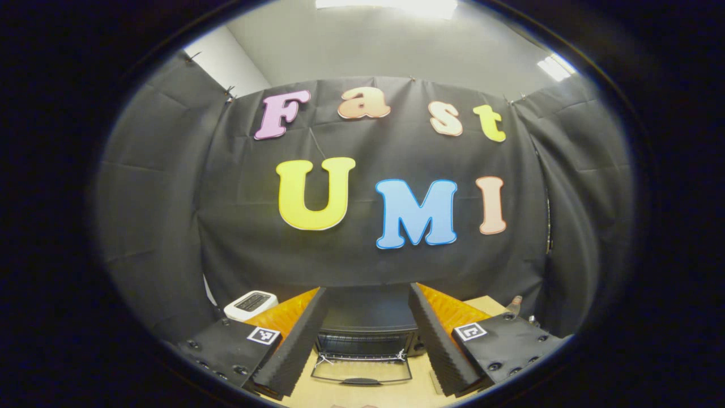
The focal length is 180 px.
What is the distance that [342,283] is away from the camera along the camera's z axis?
70.6 cm

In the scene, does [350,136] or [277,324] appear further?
[350,136]

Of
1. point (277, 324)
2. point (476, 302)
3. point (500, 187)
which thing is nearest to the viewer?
point (277, 324)

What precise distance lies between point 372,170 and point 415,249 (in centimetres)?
41.4

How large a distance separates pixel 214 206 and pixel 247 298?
1.795 feet

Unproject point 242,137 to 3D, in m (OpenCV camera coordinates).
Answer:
(-0.645, -0.432, 0.747)

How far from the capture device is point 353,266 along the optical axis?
71.3 centimetres

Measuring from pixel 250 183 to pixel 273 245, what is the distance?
34.3cm

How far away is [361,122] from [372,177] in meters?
0.30

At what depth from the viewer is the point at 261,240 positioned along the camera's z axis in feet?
2.31

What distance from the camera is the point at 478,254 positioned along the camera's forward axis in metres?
0.72

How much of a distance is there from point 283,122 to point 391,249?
861 mm

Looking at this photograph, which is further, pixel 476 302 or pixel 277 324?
pixel 476 302

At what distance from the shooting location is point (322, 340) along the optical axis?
1.420ft

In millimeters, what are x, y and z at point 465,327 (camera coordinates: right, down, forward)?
(53, 70, 63)

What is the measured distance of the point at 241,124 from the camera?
2.454ft

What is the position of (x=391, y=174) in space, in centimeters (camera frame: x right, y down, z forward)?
(11.9, -15.9, 74.2)

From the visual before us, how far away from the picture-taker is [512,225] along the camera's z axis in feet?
2.39

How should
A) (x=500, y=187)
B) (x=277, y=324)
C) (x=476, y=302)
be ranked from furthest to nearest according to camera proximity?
1. (x=500, y=187)
2. (x=476, y=302)
3. (x=277, y=324)

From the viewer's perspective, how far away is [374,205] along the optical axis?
28.81 inches

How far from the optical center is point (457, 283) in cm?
70.5

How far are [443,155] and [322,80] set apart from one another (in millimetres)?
823

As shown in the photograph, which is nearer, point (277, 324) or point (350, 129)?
point (277, 324)
